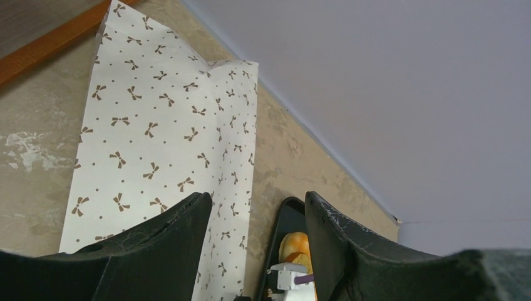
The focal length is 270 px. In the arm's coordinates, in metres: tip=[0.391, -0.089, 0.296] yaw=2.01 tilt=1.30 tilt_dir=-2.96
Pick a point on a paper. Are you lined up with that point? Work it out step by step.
Paper: pixel (168, 134)
Where the gripper would land if lowered straight down: (115, 227)
Offset right in the image ≈ 0.012 m
Offset up in the image ≈ 0.099 m
Image right, in the arm's axes = (cos(yaw), sin(yaw)) = (cos(2.01), sin(2.01)) = (-0.425, 0.905)
Image up, in the arm's axes = (-sin(yaw), cos(yaw)) = (-0.905, -0.425)
Move = offset right × image right + offset up × image up = 0.012 × (-0.425, 0.905) + 0.099 × (-0.905, -0.425) = (-0.095, -0.031) m
New position = tip + move = (0.391, -0.089) + (-0.095, -0.031) = (0.296, -0.120) m
Distance to move = √((-0.095)² + (-0.031)²) = 0.100 m
Lined up (within 0.02 m)? 0.100 ≥ 0.02, so no
